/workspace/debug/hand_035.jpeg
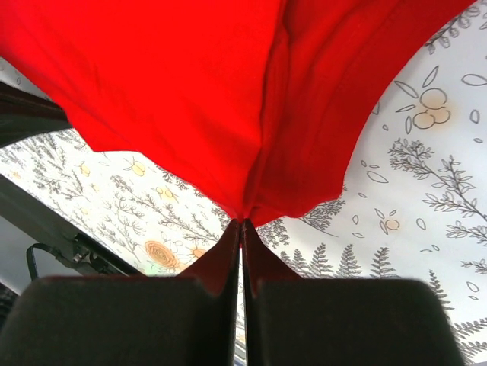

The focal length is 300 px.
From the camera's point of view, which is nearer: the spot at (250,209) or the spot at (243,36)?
The spot at (243,36) is the nearer one.

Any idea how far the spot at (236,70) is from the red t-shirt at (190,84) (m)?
~0.03 m

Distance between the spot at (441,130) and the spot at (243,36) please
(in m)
approx 0.09 m

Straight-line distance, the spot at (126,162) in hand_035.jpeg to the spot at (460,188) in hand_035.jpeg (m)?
They're about 0.22 m apart.

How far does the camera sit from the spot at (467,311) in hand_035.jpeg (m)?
Estimated at 0.18 m.

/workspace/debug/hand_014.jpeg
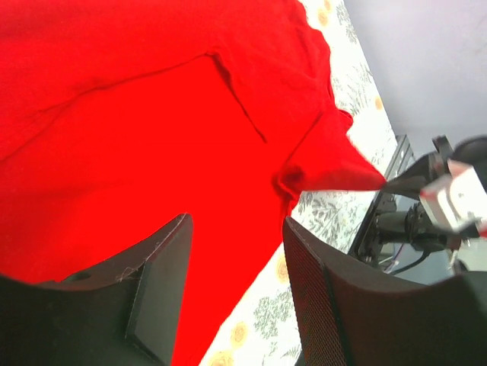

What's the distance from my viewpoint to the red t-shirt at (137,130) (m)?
0.28 m, roughly.

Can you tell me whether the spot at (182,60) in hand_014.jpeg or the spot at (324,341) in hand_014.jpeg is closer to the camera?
The spot at (324,341) in hand_014.jpeg is closer to the camera.

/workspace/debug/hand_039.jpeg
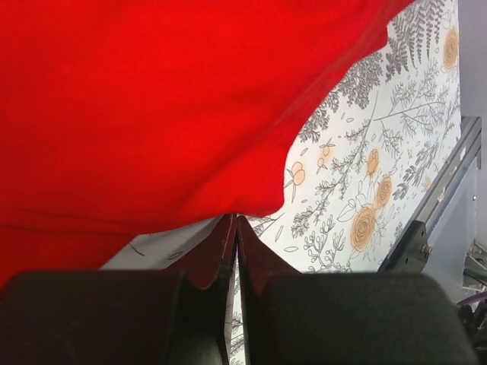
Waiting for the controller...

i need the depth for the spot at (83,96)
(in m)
Estimated at 0.08 m.

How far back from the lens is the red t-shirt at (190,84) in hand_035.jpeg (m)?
Its depth is about 0.14 m.

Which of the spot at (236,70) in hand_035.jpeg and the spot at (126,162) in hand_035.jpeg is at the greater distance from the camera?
The spot at (126,162) in hand_035.jpeg sits farther back.

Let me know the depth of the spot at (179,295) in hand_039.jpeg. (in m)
Somewhere near 0.03 m.

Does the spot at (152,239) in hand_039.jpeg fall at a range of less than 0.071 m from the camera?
No

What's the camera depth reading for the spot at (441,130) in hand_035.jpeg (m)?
Roughly 0.13 m from the viewpoint.

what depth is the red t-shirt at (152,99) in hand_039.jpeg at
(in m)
Approximately 0.09 m.

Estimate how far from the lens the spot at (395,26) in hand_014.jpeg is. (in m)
It's about 0.60 m away.

